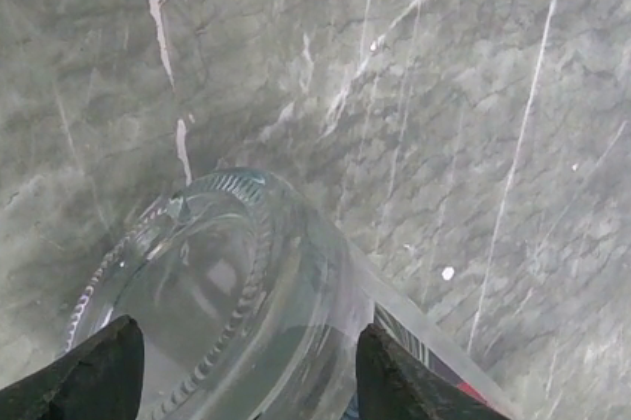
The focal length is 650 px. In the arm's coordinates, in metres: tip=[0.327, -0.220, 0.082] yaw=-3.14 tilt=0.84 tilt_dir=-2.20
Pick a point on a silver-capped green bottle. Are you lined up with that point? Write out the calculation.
Silver-capped green bottle: pixel (249, 289)
Where the gripper would land if it went straight down: (231, 319)
Offset right in the image ≈ 0.006 m
Offset up in the image ≈ 0.007 m
Image right, in the arm's axes = (cos(yaw), sin(yaw)) = (cos(-3.14), sin(-3.14)) = (-1.000, -0.002)
Image up, in the arm's axes = (-sin(yaw), cos(yaw)) = (0.002, -1.000)
Move = offset right × image right + offset up × image up = 0.006 × (-1.000, -0.002) + 0.007 × (0.002, -1.000) = (-0.006, -0.007) m
Goal = tip + move = (0.327, -0.220) + (-0.006, -0.007) = (0.321, -0.227) m
Distance to move = √((-0.006)² + (-0.007)²) = 0.009 m
Lined up (within 0.02 m)? 0.009 < 0.02, so yes
